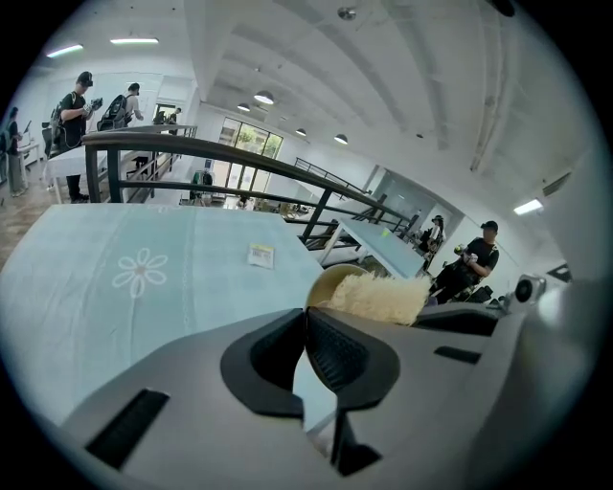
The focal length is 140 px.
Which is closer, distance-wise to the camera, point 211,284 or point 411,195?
point 211,284

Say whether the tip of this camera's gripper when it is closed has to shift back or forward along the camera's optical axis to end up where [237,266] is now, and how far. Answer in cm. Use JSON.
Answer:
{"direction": "forward", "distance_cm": 28.8}

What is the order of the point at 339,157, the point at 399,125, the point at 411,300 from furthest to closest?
the point at 339,157 > the point at 399,125 > the point at 411,300

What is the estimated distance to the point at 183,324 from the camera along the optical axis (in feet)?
0.695

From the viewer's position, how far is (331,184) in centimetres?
109.6

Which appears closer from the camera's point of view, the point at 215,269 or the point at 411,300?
the point at 411,300

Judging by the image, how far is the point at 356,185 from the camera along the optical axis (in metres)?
5.170

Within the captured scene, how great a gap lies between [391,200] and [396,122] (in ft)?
8.698

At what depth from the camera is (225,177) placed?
17.630 feet

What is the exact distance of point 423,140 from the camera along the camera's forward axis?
315.7 centimetres

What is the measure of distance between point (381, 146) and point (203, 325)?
19.507 ft

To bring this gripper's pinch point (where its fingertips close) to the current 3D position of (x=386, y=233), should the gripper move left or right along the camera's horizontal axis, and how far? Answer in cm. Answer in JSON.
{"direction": "right", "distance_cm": 87.3}

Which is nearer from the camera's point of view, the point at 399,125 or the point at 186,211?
the point at 186,211

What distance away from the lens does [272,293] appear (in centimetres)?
37.9

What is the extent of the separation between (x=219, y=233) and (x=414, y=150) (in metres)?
5.577

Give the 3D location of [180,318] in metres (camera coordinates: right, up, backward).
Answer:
(-0.253, -0.161, -0.218)

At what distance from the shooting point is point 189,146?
465 millimetres

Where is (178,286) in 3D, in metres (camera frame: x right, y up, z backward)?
(-0.295, -0.110, -0.265)

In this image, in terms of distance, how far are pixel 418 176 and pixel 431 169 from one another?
47.6 centimetres

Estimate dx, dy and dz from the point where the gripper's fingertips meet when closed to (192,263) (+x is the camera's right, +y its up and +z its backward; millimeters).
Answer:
(-311, -12, -222)

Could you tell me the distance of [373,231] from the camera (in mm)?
1450

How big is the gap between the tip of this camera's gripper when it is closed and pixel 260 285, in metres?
0.311

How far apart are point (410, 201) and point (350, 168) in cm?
256.5

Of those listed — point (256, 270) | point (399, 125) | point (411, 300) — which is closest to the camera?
point (411, 300)

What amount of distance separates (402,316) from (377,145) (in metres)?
5.901

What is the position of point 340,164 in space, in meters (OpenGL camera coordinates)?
(1.457, 3.104, -5.437)

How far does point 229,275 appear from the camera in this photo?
1.190ft
